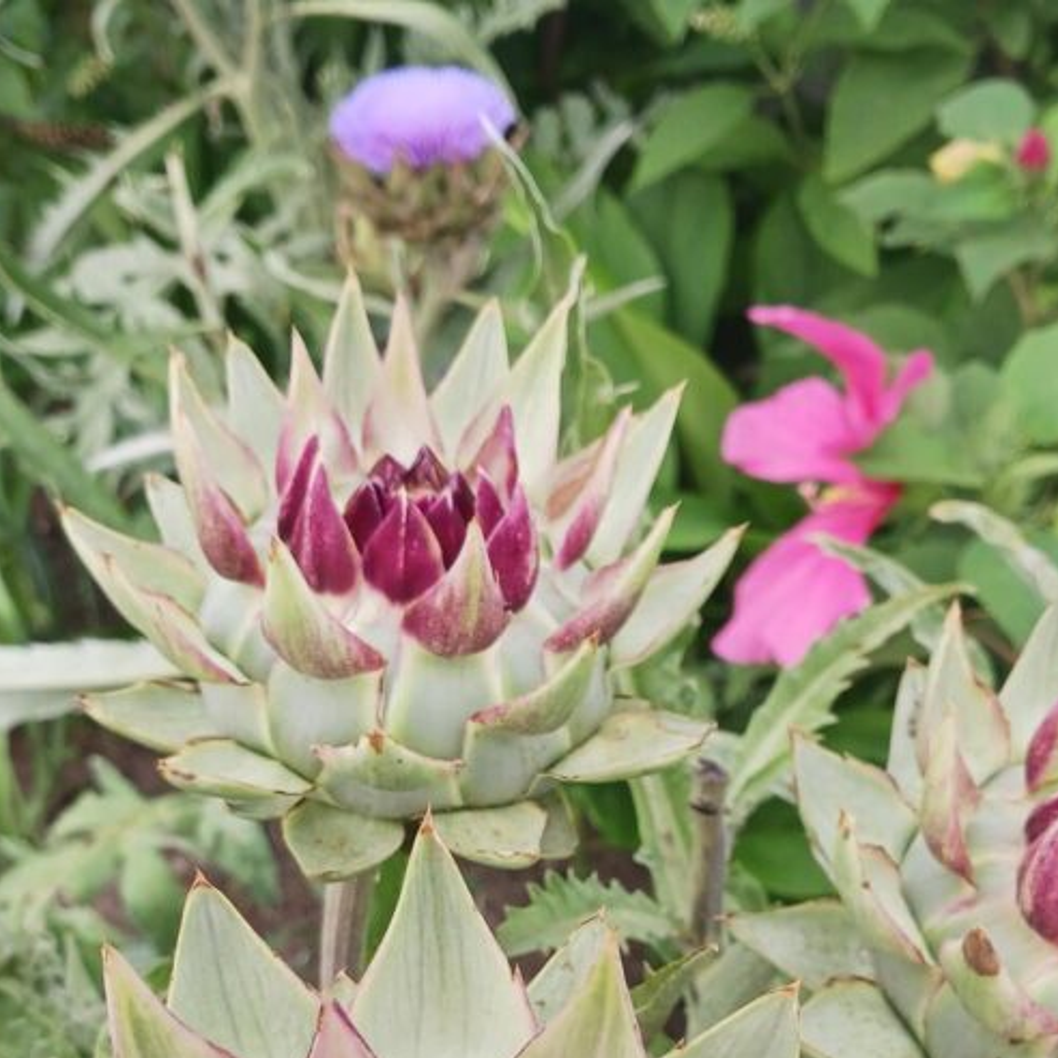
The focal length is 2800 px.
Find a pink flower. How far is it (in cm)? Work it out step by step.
Pixel: (822, 476)
Edge pixels: (777, 661), (848, 327)
Span in pixels = √((848 - 777)² + (661 - 327)²) = 341 px
Actual span ≈ 8.4 cm
Depth = focal length · actual span / span in pixels = 2800 · 8.4 / 341 = 69.0 cm
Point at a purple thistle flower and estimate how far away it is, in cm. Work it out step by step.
Pixel: (420, 117)
Edge pixels: (327, 127), (515, 106)
Span in pixels = √((515 - 327)² + (127 - 106)²) = 189 px
Actual span ≈ 5.8 cm
Depth = focal length · actual span / span in pixels = 2800 · 5.8 / 189 = 85.9 cm
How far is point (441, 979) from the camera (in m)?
0.42
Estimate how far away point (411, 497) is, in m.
0.51
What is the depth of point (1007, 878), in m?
0.49
